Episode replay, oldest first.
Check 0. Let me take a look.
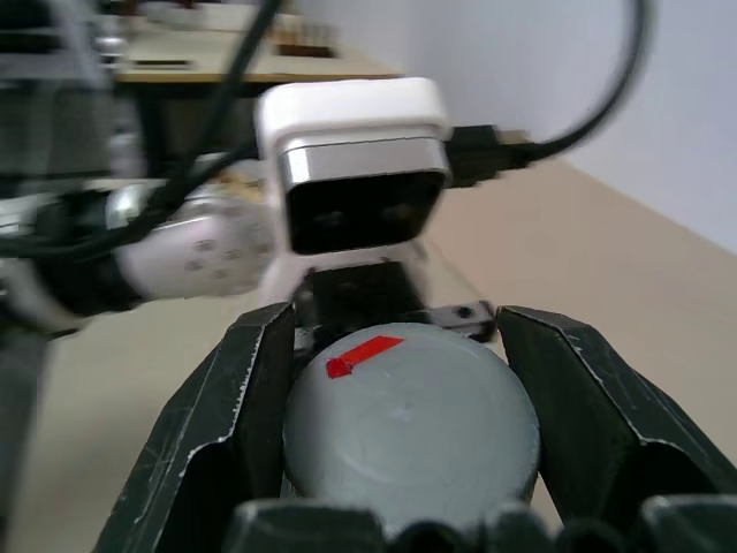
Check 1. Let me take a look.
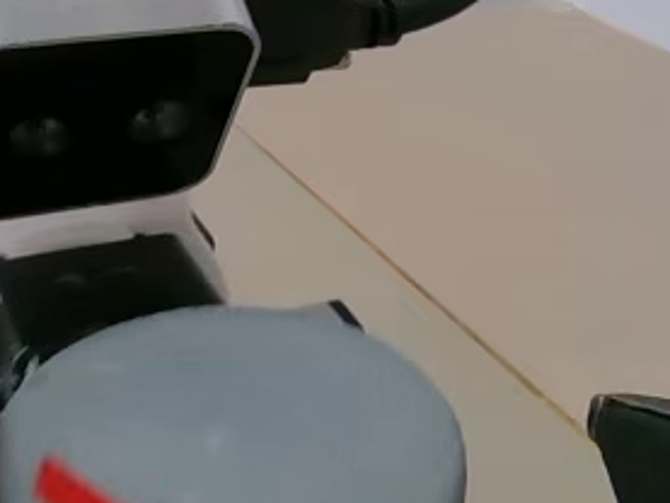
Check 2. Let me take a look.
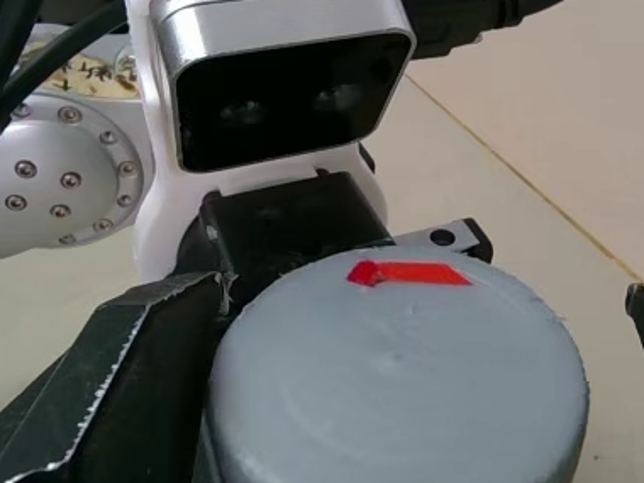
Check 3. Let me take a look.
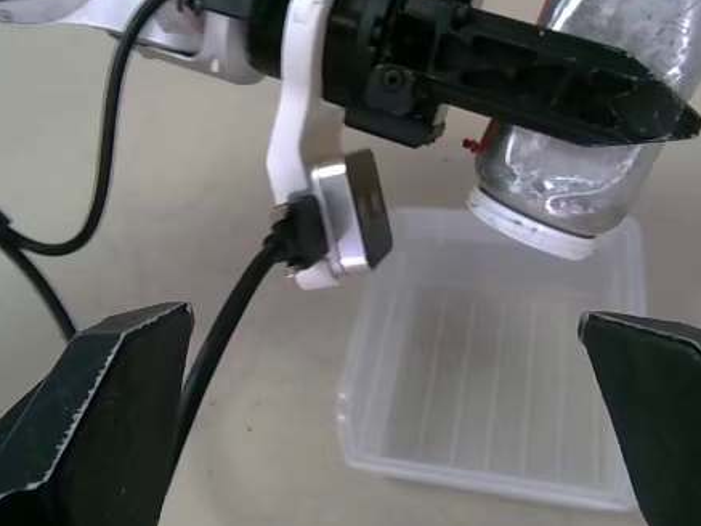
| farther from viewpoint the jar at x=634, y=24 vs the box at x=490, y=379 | box |
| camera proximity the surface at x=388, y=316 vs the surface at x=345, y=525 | surface at x=345, y=525 |
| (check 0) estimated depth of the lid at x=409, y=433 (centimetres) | 8.0 |
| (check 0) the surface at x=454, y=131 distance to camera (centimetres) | 14.1 |
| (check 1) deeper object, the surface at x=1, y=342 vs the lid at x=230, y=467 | surface at x=1, y=342 |
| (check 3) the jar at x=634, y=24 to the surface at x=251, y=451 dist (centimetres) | 20.6 |
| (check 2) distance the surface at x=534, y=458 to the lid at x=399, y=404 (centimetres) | 1.7 |
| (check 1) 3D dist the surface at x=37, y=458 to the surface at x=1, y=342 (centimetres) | 5.6 |
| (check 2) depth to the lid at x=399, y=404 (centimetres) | 8.2 |
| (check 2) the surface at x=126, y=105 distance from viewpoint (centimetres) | 19.7 |
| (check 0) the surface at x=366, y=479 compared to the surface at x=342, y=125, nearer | surface at x=366, y=479 |
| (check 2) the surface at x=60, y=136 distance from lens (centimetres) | 19.6 |
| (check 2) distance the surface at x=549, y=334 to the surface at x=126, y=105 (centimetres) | 14.7 |
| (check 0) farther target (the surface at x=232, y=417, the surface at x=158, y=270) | surface at x=158, y=270 |
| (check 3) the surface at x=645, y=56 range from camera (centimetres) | 17.5 |
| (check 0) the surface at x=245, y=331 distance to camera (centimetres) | 7.6 |
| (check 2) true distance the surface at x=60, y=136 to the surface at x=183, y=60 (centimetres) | 10.0 |
